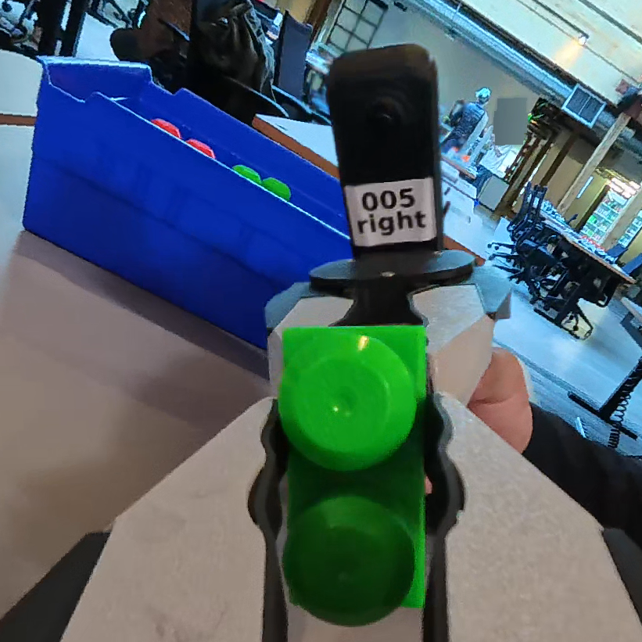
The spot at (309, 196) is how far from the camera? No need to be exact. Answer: approximately 24in
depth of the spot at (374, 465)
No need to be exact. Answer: approximately 5in
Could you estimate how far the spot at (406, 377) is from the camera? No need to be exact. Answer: approximately 5in
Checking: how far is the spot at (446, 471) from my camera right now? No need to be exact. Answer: approximately 4in
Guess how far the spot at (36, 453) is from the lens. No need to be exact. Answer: approximately 10in
